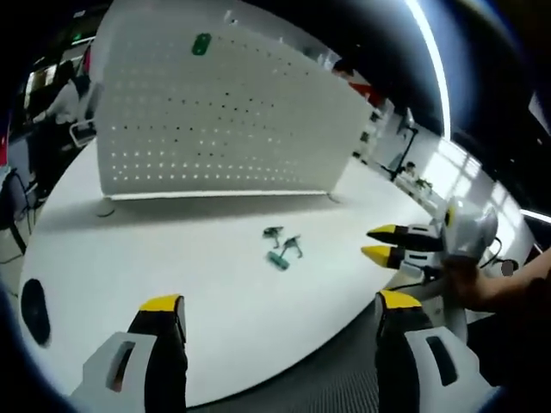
Measured in 3D, the distance from the surface at column 362, row 85 to the surface at column 395, row 198 is 3333 mm.
Measured in 3D, the distance from the surface at column 283, row 286 to the surface at column 383, row 172 is 2150 mm.
The distance from the camera to the surface at column 342, row 311 comes out to 269 mm.
The estimated depth of the surface at column 257, row 204 from the camera is 451 mm.
